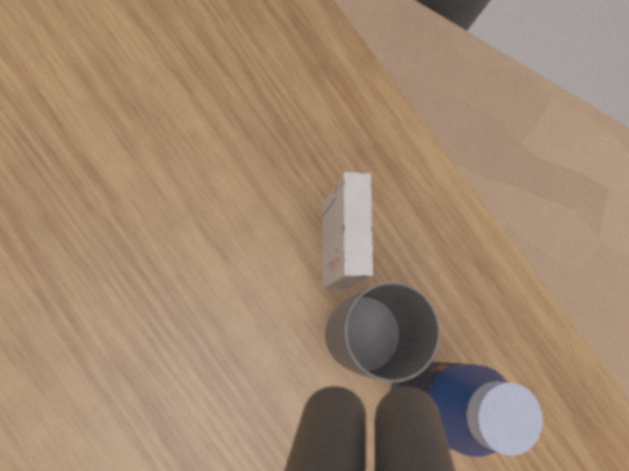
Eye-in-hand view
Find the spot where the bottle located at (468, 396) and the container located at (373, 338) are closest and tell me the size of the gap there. 8 mm
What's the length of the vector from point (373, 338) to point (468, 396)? 103 mm
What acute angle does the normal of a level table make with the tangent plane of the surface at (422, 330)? 1 deg
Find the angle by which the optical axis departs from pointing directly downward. 13 deg
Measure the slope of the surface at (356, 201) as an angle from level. 0 deg
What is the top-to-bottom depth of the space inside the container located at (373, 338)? 68 mm
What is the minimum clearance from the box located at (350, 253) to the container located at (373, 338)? 5 mm
